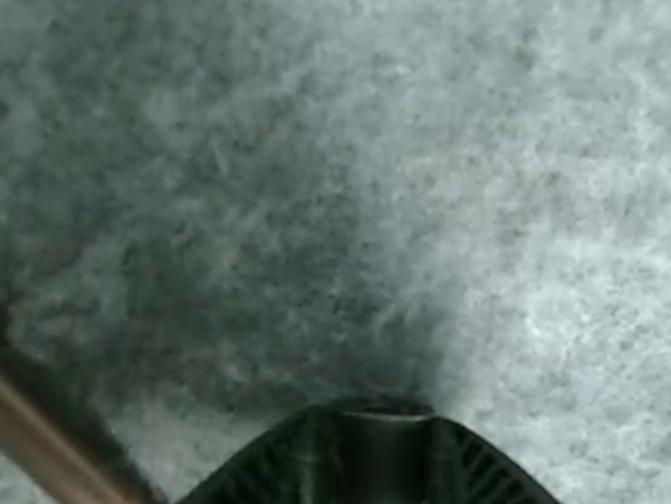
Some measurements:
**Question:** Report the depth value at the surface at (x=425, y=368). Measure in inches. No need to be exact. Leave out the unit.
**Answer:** 5

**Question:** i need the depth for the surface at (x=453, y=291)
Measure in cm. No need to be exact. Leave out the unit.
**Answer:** 12

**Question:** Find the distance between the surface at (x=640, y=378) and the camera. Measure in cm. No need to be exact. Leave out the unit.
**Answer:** 12

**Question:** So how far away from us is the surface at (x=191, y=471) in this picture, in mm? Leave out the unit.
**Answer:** 125

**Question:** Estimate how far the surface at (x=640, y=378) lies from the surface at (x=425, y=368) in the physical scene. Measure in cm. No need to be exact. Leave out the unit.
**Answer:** 4

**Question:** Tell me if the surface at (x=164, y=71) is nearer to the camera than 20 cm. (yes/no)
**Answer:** yes

